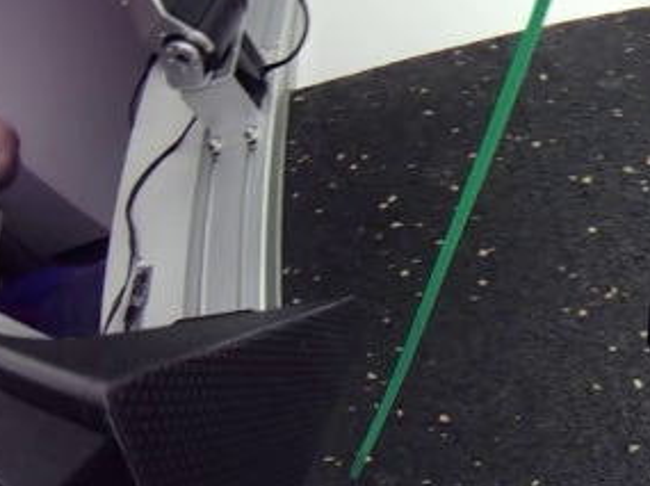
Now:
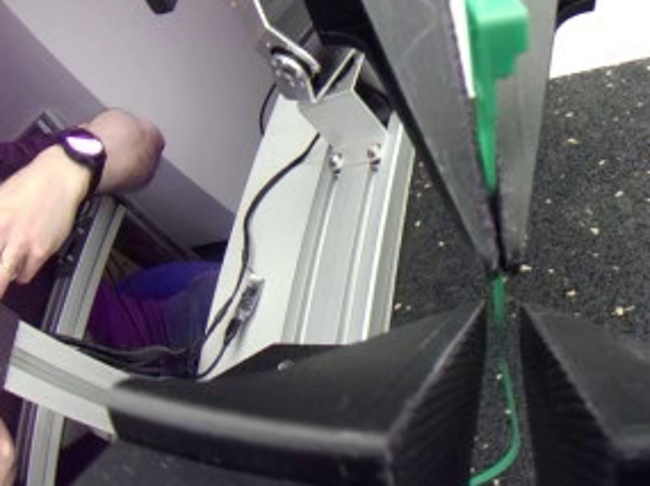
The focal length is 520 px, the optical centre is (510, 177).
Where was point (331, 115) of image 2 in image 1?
[210, 100]
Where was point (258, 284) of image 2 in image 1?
[147, 270]
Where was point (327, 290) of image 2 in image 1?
[220, 266]
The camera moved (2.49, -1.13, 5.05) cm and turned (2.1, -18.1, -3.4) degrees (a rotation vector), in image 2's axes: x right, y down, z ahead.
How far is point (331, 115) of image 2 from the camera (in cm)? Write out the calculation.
Match in image 1: (210, 100)
Lens distortion: too large to triangulate
Depth ≈ 39.5 cm
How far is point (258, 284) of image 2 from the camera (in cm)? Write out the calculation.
Match in image 1: (147, 270)
Lens distortion: too large to triangulate
Depth ≈ 42.8 cm
